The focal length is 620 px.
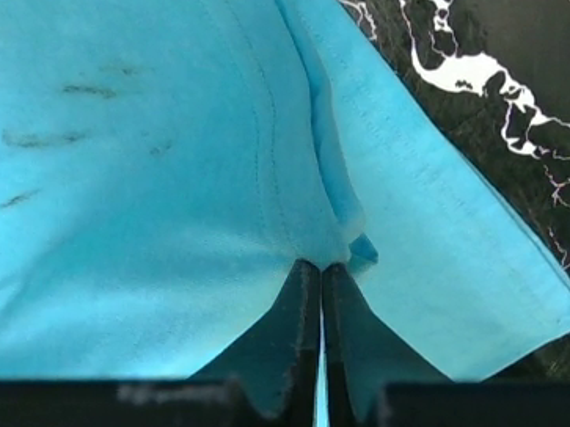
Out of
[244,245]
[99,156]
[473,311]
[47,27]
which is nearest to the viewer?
[47,27]

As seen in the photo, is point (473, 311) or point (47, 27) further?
point (473, 311)

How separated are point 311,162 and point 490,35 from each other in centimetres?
7.4

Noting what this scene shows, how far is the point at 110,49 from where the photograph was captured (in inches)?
7.26

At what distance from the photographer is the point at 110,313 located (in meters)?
0.235

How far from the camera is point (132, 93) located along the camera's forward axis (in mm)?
192

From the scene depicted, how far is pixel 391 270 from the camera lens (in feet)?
0.820

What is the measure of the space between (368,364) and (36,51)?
0.145 m

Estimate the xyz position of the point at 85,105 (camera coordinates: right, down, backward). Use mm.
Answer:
(-61, -33, -193)

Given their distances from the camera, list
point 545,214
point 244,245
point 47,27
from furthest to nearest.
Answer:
point 545,214 → point 244,245 → point 47,27

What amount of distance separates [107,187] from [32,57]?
0.156 ft

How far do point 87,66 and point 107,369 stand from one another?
123 mm

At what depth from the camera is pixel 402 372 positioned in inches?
3.25

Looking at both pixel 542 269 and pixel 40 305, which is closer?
pixel 40 305

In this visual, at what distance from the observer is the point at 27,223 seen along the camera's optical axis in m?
0.213

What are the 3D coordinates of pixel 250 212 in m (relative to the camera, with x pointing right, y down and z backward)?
(-0.012, 0.000, -0.219)

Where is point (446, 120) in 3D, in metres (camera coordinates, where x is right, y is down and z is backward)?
(0.058, -0.033, -0.216)

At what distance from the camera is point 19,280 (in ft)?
0.737

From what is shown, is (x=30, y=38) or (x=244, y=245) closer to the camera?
(x=30, y=38)

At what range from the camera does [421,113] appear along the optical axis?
212 mm

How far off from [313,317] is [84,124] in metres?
0.120

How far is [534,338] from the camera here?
11.22 inches

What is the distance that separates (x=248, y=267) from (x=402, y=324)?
80 mm
